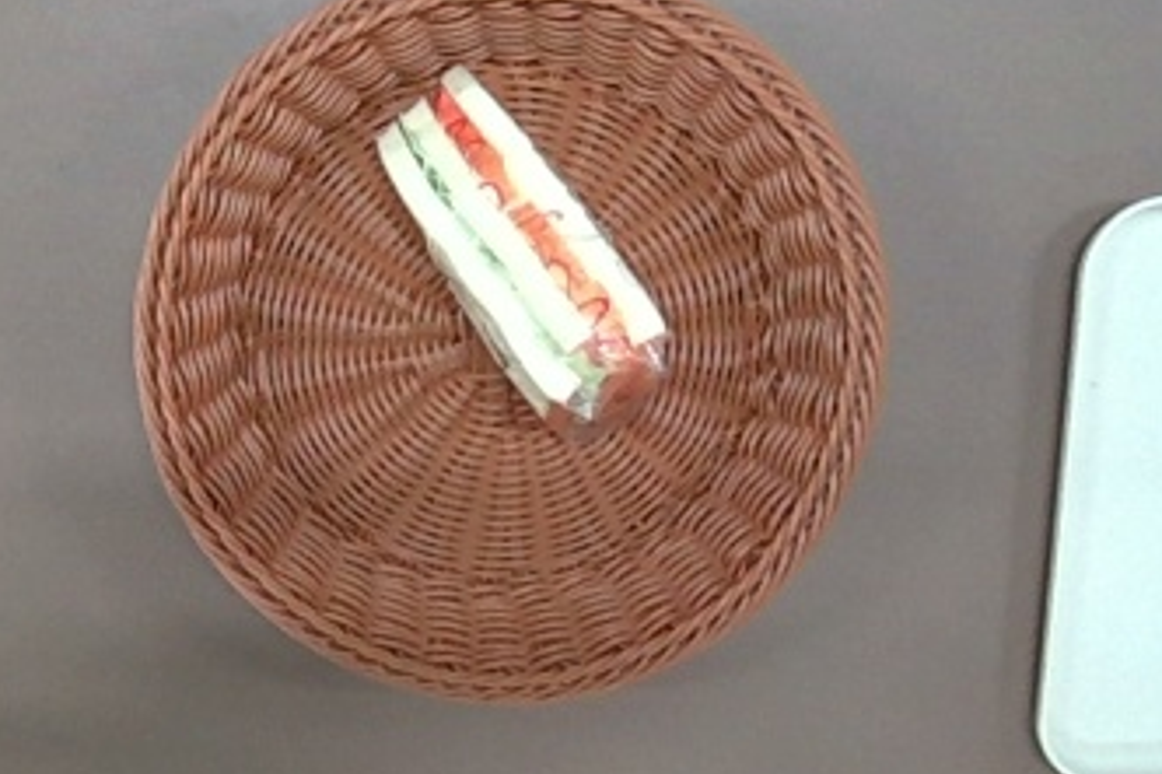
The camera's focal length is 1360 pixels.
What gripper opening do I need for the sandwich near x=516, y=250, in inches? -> 2
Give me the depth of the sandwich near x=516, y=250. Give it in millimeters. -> 479
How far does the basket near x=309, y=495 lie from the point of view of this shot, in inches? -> 23
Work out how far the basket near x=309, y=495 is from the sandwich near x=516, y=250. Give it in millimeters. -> 159
